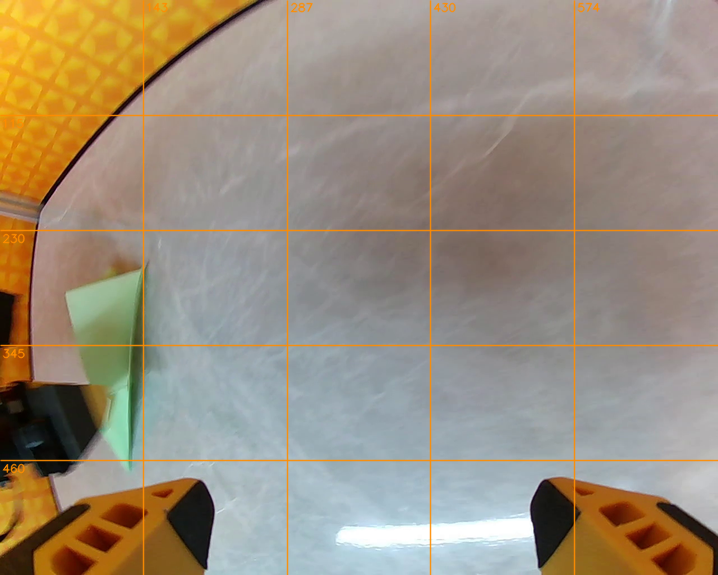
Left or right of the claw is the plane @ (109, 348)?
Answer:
left
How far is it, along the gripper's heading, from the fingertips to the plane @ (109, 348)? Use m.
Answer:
about 0.202 m
